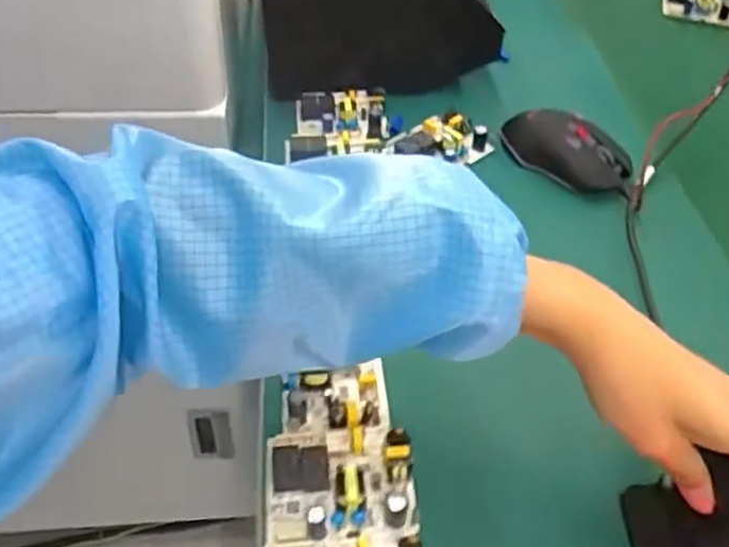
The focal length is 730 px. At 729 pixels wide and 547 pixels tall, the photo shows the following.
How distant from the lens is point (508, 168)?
2.021ft

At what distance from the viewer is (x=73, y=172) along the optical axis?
309mm

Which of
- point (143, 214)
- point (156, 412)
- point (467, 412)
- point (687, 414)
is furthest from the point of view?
point (156, 412)

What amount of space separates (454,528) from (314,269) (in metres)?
0.260

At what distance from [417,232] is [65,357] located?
0.529 ft

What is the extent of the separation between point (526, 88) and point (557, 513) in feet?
1.360

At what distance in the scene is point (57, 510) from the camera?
3.261ft

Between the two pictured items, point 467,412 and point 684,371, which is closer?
point 684,371

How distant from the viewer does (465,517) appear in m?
0.507

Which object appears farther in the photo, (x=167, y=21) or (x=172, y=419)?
(x=172, y=419)

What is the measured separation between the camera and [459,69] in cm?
68.4

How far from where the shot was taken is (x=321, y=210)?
340mm

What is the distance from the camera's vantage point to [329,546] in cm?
39.6

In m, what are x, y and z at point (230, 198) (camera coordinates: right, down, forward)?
(-0.061, -0.036, 0.336)

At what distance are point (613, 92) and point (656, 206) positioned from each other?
204mm

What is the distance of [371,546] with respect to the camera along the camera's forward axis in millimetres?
396

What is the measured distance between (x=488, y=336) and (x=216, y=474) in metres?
0.722

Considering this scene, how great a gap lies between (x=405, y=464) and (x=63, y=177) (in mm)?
235

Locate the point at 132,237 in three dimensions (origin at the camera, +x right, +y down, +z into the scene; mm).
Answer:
(-100, -17, 319)

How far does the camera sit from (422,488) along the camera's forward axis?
1.685 feet

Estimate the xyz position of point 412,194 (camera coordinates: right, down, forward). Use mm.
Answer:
(22, -36, 328)

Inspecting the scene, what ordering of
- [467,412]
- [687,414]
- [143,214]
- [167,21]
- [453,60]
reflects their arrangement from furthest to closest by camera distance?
1. [453,60]
2. [167,21]
3. [467,412]
4. [687,414]
5. [143,214]
